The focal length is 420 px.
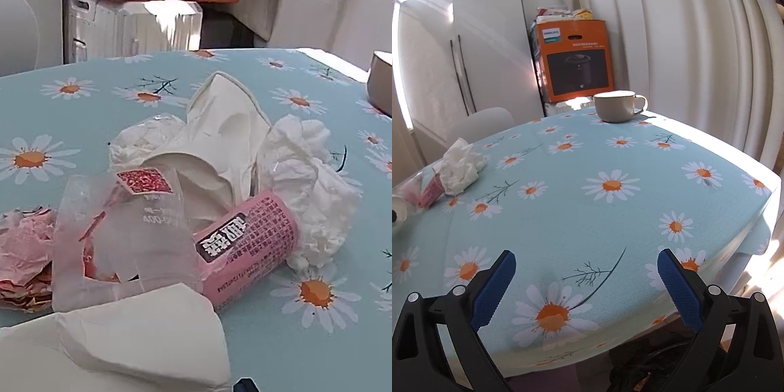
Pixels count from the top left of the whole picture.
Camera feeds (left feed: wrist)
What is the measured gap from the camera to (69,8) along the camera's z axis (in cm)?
111.9

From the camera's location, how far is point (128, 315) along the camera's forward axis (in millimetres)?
101

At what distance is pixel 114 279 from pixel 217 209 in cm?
8.7

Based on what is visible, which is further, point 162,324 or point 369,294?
point 369,294

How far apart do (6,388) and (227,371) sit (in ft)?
0.17

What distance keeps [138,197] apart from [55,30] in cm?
117.5

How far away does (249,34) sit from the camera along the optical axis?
1331 mm

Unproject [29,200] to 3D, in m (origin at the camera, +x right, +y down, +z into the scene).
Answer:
(-0.100, 0.001, 0.238)

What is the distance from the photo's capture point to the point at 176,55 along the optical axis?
51.3 centimetres

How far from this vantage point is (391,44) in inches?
35.32

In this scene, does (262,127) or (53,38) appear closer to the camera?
(262,127)

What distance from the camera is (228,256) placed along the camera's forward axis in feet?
0.61

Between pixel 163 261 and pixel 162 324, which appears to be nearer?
pixel 162 324

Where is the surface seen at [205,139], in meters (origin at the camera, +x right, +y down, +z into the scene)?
(0.005, -0.030, 0.224)

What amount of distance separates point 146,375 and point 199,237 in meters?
0.11

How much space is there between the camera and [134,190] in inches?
6.41

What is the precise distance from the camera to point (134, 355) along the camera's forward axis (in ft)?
0.30

